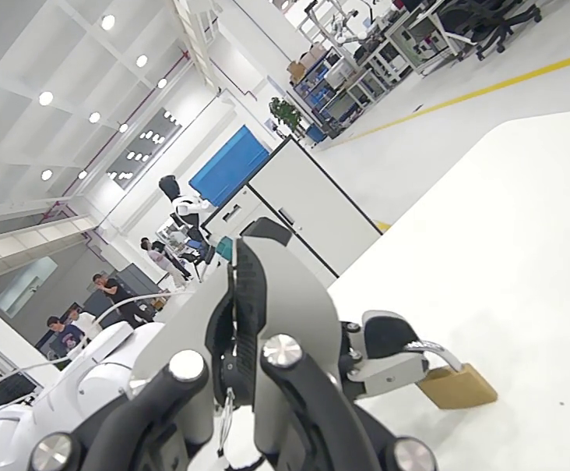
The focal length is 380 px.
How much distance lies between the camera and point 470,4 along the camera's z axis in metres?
3.84

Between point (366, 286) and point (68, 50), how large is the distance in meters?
5.07

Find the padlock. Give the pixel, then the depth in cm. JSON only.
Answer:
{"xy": [459, 384], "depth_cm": 27.5}

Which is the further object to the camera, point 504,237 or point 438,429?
point 504,237

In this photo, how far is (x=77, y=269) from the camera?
545.3cm

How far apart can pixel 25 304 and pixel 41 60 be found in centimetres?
350.6

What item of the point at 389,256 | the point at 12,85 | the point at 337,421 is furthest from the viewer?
the point at 12,85

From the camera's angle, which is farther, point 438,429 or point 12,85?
point 12,85

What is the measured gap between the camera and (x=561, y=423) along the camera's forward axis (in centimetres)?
22.5

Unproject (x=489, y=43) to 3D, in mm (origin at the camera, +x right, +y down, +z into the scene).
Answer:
(1919, -1795, 3867)

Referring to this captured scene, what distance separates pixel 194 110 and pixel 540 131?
608.1cm

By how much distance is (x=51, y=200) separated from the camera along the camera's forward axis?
5651 mm

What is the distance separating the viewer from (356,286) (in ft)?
1.89

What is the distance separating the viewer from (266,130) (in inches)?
240.51

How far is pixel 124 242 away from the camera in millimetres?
5712

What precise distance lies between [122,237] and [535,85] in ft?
17.14

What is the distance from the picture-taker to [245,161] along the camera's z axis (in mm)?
2231

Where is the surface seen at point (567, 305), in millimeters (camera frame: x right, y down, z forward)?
(200, 50, 287)
